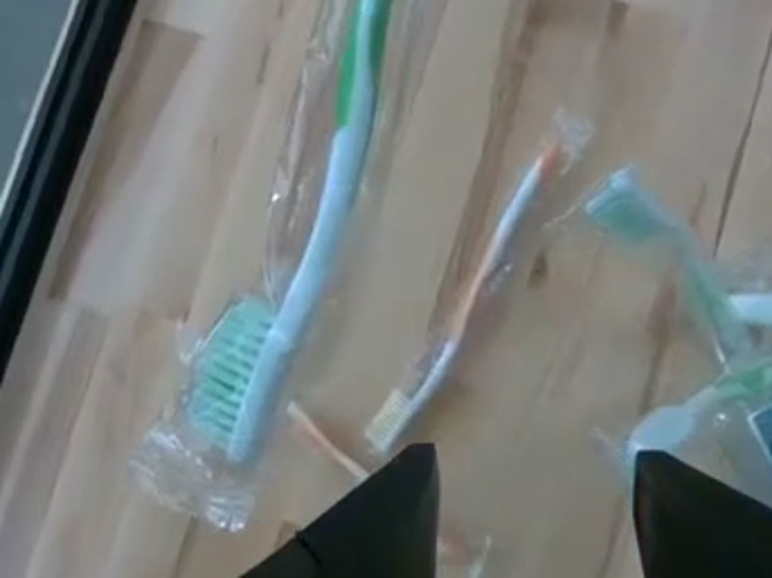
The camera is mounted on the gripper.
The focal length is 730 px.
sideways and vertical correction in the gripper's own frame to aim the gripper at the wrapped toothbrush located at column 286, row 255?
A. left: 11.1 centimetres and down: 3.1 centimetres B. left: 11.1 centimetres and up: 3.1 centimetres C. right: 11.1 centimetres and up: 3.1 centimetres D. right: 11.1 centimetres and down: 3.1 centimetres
A. left: 11.1 centimetres and down: 3.1 centimetres
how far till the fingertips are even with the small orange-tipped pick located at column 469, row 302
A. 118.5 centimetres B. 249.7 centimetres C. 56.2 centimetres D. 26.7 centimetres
D. 26.7 centimetres
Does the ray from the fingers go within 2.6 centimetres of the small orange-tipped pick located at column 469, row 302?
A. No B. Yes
A. No
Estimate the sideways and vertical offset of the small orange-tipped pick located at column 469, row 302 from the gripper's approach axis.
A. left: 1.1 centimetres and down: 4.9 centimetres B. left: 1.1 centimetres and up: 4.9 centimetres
A. left: 1.1 centimetres and down: 4.9 centimetres
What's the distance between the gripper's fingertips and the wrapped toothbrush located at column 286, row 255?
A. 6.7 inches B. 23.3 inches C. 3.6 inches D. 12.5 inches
D. 12.5 inches
